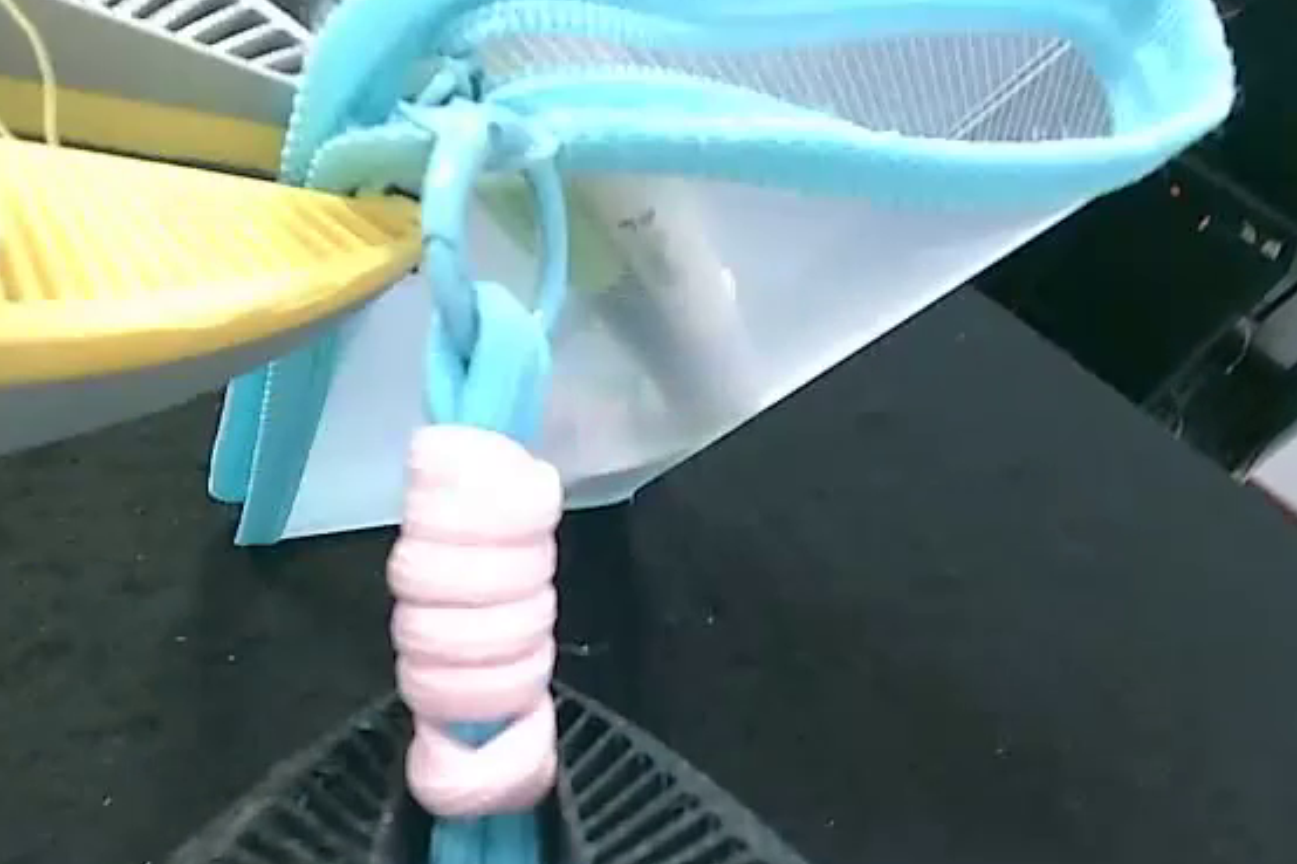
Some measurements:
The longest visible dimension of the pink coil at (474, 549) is 4.0 centimetres.
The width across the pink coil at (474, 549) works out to 1.6 centimetres.
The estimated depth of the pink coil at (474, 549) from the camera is 10.5 centimetres.
